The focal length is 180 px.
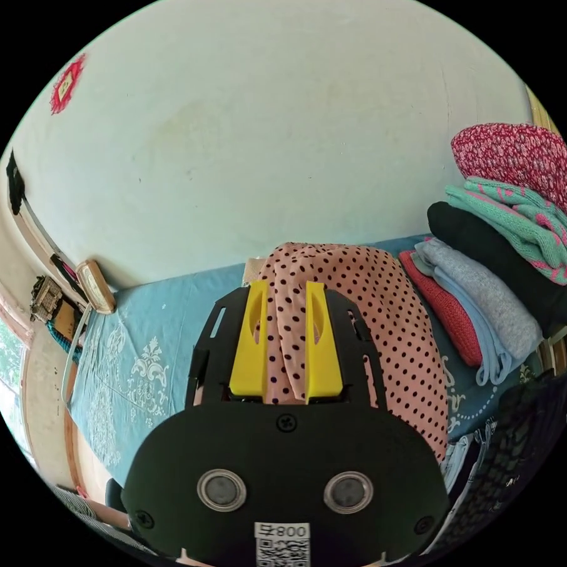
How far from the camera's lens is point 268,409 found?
0.155 ft

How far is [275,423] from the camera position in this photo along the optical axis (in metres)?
0.043

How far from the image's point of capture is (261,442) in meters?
0.038

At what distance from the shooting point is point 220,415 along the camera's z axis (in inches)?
1.73

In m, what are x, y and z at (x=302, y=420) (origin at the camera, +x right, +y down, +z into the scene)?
(0.006, 0.042, 0.044)

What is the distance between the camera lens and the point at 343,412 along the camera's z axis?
4.5cm

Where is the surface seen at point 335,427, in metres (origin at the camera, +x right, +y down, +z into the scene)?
(0.016, 0.044, 0.042)

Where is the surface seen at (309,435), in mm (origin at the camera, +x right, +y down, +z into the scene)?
(8, 45, 40)

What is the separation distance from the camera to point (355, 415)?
4.4cm

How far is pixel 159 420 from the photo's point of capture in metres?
0.293

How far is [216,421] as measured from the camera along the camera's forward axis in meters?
0.042

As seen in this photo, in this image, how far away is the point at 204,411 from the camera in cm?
4.5
